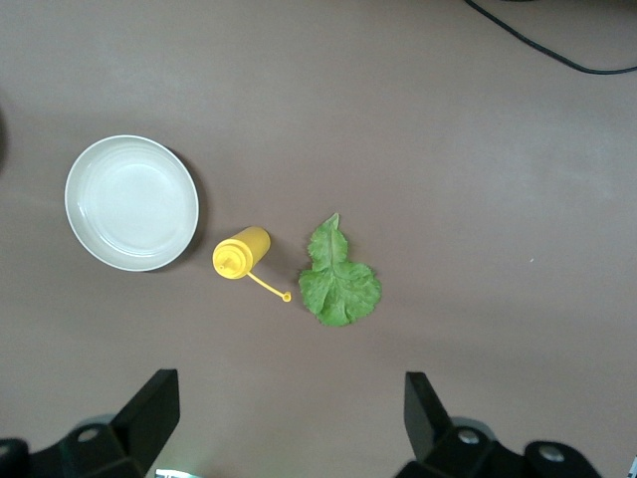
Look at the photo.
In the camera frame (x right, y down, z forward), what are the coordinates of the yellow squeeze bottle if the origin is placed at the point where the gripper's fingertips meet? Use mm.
(-84, -44, 272)
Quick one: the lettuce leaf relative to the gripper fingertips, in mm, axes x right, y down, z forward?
(39, 11, 415)
